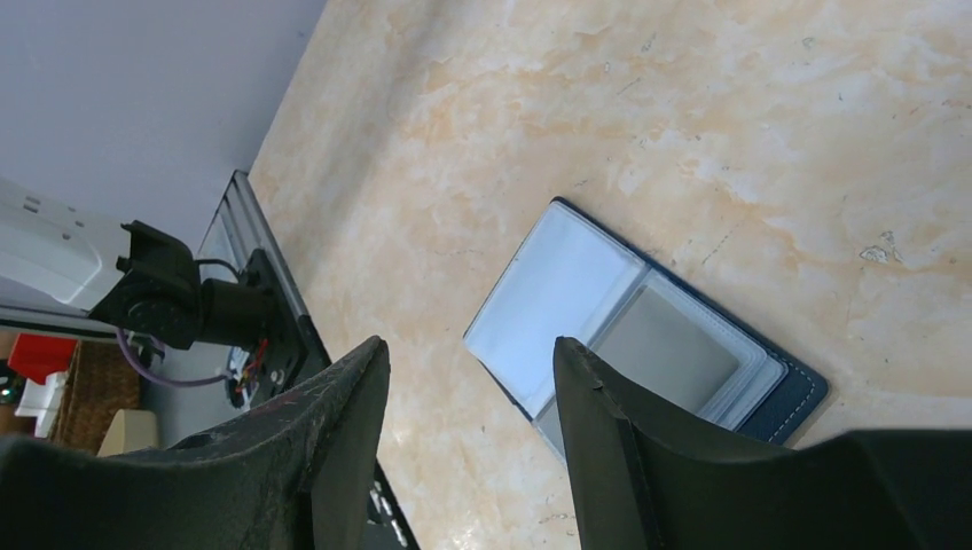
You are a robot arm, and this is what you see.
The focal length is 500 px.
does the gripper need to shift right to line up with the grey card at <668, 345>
Yes

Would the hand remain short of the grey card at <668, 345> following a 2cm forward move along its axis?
Yes

